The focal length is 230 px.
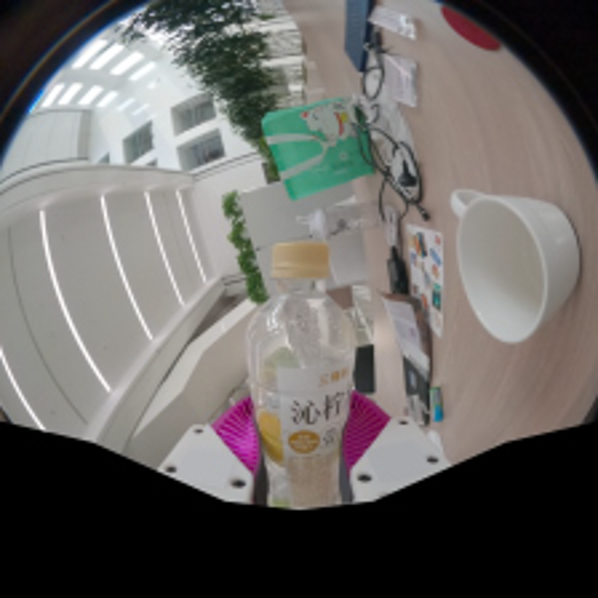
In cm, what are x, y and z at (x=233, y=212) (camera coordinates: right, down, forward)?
(-90.4, -117.9, 298.7)

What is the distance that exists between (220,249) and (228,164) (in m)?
3.582

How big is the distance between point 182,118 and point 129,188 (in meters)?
4.040

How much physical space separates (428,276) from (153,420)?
18.259 ft

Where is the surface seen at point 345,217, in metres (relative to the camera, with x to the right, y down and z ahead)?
(0.120, -0.207, 0.571)

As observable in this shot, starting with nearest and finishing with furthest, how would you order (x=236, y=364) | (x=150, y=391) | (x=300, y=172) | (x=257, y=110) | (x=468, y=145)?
(x=468, y=145) < (x=300, y=172) < (x=257, y=110) < (x=150, y=391) < (x=236, y=364)

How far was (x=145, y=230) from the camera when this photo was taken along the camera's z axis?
19.142 ft

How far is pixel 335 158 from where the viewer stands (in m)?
0.519

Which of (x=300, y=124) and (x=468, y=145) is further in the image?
(x=300, y=124)

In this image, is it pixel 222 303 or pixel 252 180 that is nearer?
pixel 252 180

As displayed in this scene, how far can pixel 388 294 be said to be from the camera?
1.913 feet

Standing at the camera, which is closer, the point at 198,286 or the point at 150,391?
the point at 150,391

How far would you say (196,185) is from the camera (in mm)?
8085

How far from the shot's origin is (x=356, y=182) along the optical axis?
79.3cm

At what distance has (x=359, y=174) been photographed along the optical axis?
56.0 cm

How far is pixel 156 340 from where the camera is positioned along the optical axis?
5.544 m

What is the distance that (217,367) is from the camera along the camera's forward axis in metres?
6.045

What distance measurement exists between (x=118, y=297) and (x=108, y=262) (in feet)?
3.033

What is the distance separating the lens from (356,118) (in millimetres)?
433

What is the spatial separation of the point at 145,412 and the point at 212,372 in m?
2.255

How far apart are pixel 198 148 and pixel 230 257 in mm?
4925

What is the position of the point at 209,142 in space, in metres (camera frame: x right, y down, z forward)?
(-3.508, -6.061, 7.132)

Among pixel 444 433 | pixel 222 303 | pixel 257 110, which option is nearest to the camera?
pixel 444 433
